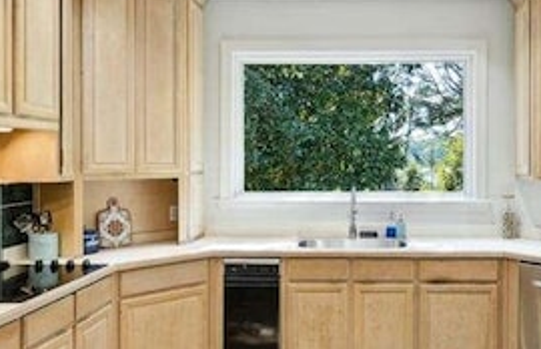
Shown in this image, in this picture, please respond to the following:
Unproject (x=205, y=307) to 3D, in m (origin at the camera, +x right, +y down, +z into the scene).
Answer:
(-0.39, 0.85, 3.67)

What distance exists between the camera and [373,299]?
11.4 feet

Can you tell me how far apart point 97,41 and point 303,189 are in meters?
1.73

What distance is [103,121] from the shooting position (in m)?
3.63

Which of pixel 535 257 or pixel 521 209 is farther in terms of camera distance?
pixel 521 209

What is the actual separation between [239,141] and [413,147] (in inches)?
52.9

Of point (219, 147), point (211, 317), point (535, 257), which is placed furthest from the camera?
point (219, 147)

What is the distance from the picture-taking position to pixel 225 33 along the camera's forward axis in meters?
4.33

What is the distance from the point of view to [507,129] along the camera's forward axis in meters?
3.91

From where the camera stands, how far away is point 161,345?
11.4 ft

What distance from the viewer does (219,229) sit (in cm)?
434

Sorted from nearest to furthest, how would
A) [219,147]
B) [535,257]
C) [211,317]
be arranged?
[535,257] → [211,317] → [219,147]

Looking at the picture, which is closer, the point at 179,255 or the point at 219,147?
the point at 179,255

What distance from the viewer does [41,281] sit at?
2.85 meters

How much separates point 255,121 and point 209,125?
35 cm

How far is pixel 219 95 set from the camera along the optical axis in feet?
14.2

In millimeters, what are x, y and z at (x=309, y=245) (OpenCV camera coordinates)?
(290, 497, 3858)

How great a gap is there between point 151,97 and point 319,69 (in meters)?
1.30

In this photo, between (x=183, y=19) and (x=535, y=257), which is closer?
(x=535, y=257)

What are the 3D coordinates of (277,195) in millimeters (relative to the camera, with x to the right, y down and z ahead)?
(81, 167, 4336)

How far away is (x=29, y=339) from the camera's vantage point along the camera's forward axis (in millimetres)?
2508

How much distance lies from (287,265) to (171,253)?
0.71 m

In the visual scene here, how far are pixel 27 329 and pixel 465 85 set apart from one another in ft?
10.5
